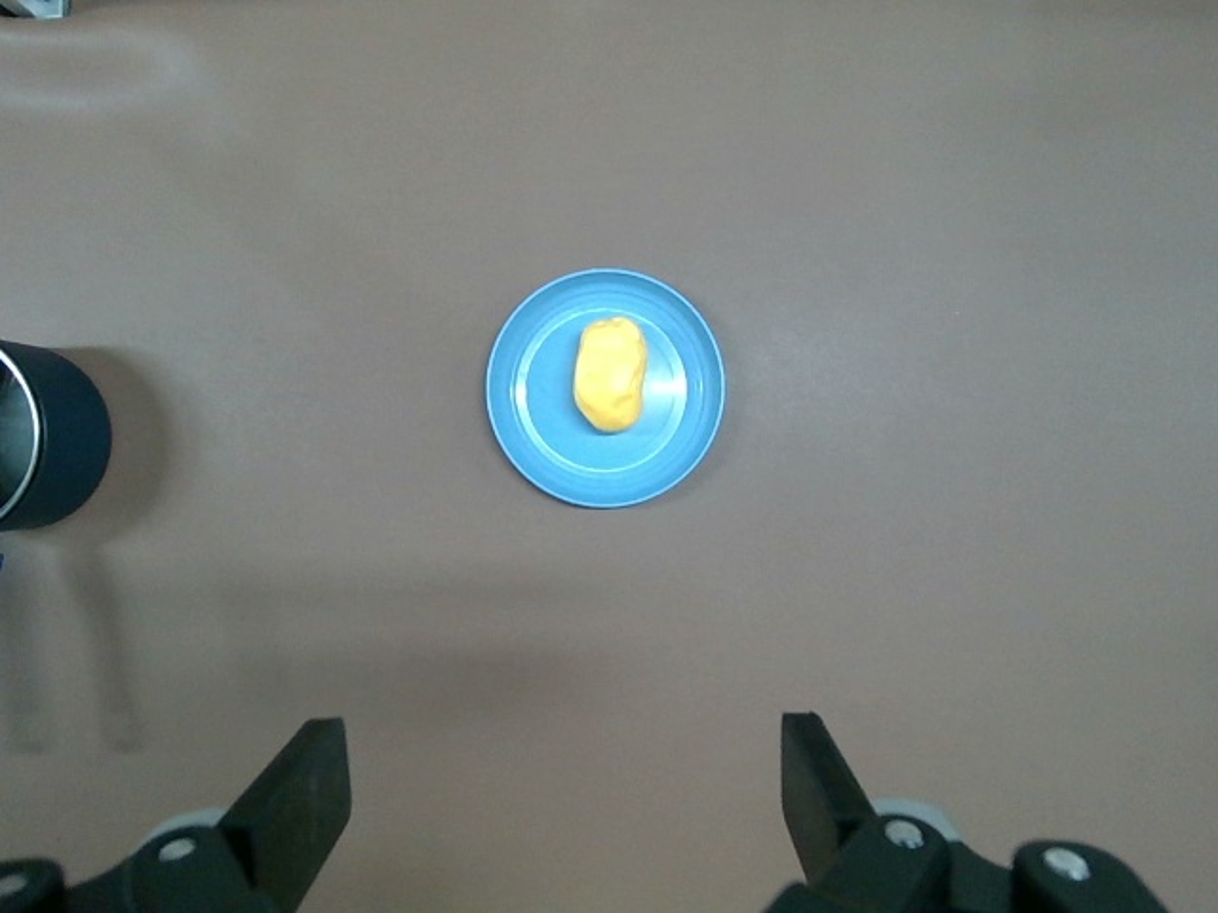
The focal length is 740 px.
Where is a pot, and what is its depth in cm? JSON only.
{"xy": [48, 457], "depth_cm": 57.4}
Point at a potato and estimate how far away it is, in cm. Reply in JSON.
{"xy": [609, 375], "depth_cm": 57.7}
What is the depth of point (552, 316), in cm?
62.4
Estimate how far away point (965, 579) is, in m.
0.63
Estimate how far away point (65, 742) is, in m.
0.64
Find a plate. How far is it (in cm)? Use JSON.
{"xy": [686, 409], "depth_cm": 62.4}
